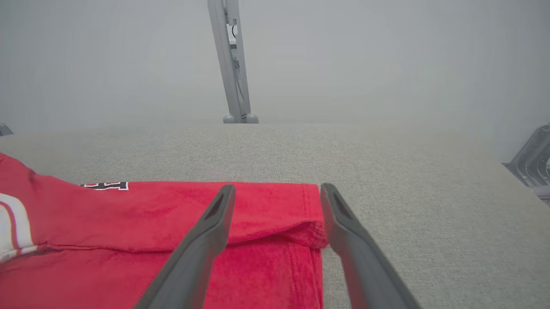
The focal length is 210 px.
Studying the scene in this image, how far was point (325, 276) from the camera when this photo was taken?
6.91 inches

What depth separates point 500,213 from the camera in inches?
8.78

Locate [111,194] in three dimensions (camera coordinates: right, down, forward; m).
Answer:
(-0.177, 0.024, 0.226)

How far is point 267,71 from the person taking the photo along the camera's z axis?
1.975 feet

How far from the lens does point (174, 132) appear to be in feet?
1.251

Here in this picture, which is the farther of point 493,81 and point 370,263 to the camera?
point 493,81

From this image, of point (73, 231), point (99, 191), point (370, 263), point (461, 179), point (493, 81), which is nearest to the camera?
point (370, 263)

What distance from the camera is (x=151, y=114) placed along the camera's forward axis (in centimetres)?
71.1

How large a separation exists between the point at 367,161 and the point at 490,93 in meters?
0.583

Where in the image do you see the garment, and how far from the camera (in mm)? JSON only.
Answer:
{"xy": [128, 223], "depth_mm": 201}

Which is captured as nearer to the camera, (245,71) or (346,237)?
(346,237)

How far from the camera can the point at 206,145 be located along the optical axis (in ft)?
1.095

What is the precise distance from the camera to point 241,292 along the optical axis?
158 millimetres

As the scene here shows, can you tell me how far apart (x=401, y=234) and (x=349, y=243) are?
0.167m

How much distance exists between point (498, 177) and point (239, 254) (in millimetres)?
336

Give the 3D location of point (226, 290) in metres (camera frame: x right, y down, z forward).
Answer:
(-0.037, 0.090, 0.160)

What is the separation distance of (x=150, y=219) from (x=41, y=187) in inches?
5.62

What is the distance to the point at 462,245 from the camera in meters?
0.197
